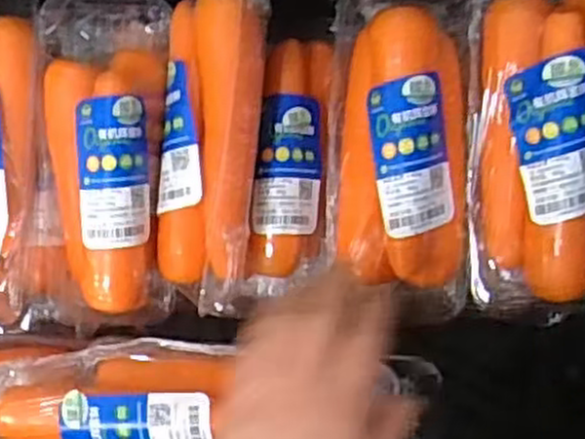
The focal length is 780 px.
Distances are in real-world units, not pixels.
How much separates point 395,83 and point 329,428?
0.817 feet

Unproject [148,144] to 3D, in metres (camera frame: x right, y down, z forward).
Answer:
(-0.100, -0.052, 0.537)

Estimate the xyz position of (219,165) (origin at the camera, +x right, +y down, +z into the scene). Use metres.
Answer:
(-0.049, -0.035, 0.517)

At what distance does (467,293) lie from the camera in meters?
0.56

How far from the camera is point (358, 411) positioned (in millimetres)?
366

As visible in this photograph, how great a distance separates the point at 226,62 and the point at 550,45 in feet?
0.66

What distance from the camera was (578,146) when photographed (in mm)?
502

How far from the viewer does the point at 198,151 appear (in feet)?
1.72

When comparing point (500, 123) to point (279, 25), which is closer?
point (500, 123)

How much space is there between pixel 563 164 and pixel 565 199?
0.070 feet

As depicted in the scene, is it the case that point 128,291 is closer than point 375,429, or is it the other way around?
point 375,429

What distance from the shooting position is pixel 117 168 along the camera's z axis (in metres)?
0.51

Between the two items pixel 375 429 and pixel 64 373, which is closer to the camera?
pixel 375 429

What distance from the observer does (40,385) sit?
20.03 inches

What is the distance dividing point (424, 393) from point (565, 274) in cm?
17.3

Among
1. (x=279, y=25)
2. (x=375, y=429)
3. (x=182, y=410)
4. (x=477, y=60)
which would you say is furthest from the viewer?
(x=279, y=25)

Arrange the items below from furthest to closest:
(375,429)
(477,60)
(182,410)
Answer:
(477,60), (182,410), (375,429)

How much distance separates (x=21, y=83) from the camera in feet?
1.73

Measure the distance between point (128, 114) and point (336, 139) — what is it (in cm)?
14.8

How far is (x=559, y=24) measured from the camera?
505 millimetres

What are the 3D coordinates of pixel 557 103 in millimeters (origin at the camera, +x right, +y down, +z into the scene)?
(160, -69, 501)

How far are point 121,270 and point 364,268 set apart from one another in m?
0.17

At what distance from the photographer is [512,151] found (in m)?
0.52
